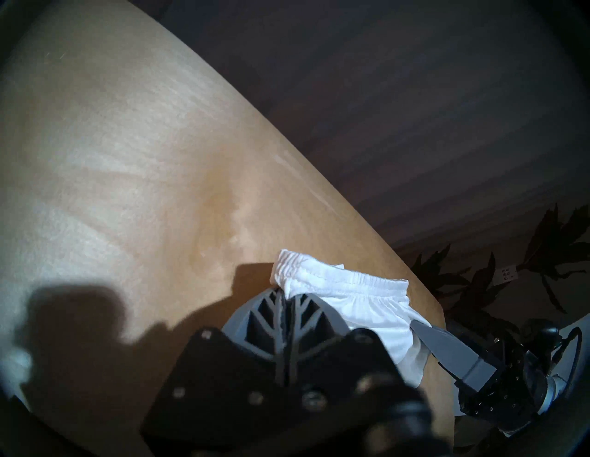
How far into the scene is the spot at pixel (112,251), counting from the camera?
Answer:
97 millimeters
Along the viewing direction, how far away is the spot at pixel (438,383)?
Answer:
402 millimeters
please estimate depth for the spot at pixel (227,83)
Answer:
212 millimeters
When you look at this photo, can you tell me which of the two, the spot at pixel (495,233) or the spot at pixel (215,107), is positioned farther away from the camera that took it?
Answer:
the spot at pixel (495,233)
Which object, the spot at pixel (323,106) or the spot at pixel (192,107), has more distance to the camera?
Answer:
the spot at pixel (323,106)
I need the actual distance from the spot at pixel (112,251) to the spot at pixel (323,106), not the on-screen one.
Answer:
803 millimeters
